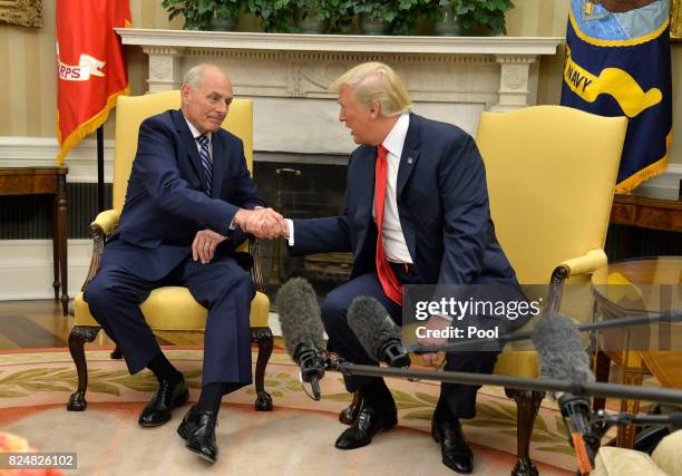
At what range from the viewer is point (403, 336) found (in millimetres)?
1113

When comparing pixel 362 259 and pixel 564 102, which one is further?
pixel 564 102

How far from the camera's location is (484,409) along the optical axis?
121 inches

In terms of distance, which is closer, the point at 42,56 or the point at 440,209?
the point at 440,209

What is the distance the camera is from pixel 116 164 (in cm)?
336

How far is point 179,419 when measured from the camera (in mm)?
2898

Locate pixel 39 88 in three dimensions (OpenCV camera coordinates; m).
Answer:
(-1.82, -0.90, 4.84)

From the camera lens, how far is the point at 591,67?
404 centimetres

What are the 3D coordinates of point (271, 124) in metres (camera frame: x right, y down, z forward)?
(-0.41, -0.66, 4.69)

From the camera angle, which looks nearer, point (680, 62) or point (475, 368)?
point (475, 368)

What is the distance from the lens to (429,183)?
2.56m

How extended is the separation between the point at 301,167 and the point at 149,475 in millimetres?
2583

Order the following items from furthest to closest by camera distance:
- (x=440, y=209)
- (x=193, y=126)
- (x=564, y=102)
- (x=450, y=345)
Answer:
(x=564, y=102), (x=193, y=126), (x=440, y=209), (x=450, y=345)

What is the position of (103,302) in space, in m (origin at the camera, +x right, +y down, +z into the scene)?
(-0.83, 0.22, 2.78)

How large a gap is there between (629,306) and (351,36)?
2901mm

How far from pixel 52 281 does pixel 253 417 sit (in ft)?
8.01

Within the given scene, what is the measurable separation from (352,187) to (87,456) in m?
1.23

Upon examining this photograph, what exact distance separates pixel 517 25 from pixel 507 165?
5.97ft

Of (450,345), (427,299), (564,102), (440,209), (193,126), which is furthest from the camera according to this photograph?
(564,102)

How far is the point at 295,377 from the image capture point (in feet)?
11.3

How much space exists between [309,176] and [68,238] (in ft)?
5.01

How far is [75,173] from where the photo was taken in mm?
4863

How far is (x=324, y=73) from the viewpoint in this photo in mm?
4586
